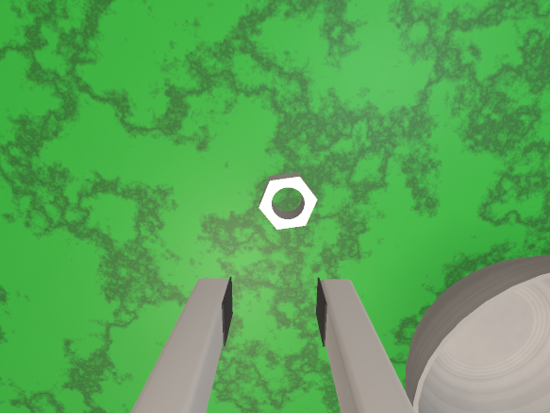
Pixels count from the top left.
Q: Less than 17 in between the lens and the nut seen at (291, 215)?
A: Yes.
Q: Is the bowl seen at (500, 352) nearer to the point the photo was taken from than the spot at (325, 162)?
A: No.
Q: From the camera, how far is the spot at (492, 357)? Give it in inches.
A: 9.6 in.
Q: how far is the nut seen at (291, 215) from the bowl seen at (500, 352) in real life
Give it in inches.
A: 8.0 in.
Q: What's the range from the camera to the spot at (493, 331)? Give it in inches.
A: 9.3 in.
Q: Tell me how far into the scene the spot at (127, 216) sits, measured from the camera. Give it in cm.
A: 21.1 cm.
